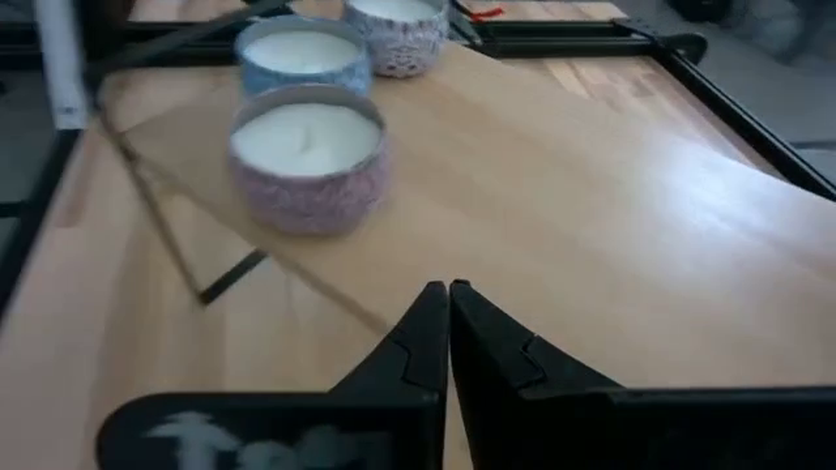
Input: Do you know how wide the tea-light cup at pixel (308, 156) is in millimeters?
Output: About 56 mm
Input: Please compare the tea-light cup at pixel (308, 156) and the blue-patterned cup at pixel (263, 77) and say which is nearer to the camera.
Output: The tea-light cup
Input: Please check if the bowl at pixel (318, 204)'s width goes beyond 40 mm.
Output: Yes
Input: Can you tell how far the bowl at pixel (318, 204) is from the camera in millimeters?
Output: About 148 mm
